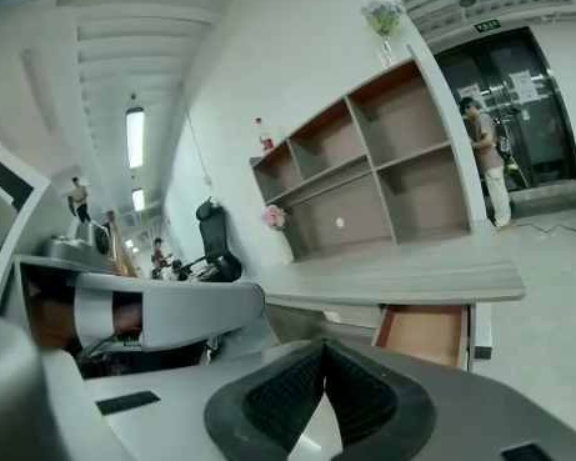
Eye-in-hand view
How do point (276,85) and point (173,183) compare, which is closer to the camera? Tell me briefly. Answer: Closer: point (276,85)
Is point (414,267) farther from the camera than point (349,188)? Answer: no
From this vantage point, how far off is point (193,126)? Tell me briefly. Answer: 1822 mm from the camera.
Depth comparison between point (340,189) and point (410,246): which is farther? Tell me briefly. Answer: Point (340,189), I'd say.
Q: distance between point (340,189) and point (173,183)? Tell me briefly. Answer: About 3025 mm, straight-line.
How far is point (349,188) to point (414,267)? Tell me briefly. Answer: approx 491 mm
